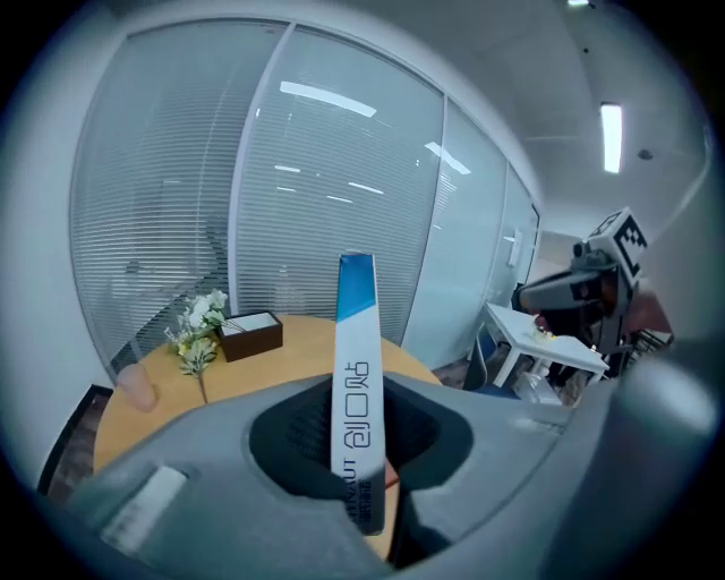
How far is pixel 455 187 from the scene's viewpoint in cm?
122.5

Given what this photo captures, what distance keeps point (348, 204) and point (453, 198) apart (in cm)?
95.7

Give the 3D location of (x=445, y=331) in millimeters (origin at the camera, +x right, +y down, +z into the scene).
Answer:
(915, 465, 1745)

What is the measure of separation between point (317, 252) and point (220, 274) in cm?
52.3

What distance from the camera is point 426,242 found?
4.063 ft

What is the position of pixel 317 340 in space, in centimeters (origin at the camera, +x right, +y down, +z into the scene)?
(-19.4, 22.4, 71.7)

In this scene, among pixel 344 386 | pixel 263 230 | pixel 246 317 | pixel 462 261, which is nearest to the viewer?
pixel 344 386

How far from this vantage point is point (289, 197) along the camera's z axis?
0.757 metres

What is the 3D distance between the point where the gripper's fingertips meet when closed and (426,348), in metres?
1.776

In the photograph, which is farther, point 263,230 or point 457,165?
point 457,165

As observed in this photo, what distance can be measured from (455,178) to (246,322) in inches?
68.50

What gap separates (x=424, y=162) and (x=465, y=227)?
2.376 feet

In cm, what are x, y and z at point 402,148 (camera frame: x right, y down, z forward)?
(26.4, -91.6, 92.1)

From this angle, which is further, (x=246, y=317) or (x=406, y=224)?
(x=406, y=224)

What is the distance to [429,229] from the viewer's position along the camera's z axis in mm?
1216

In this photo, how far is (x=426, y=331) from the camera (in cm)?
157.1

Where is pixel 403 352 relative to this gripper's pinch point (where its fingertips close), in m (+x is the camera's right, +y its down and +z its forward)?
(0.178, 0.233, 0.620)

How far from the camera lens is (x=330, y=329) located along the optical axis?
822 mm

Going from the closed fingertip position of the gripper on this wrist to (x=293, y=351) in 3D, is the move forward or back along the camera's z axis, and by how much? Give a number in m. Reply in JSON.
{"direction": "forward", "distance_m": 0.509}

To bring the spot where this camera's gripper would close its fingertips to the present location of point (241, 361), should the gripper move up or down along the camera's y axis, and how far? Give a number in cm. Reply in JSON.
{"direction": "down", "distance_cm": 20.1}

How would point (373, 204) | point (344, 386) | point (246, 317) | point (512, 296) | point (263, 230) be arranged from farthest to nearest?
point (512, 296) → point (373, 204) → point (263, 230) → point (246, 317) → point (344, 386)

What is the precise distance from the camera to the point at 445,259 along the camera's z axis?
140.3 cm

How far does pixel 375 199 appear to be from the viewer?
0.960 m

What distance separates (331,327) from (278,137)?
996 mm

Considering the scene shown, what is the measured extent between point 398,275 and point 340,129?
98.6 centimetres

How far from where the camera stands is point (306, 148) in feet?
2.313

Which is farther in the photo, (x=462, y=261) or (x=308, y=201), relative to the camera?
(x=462, y=261)
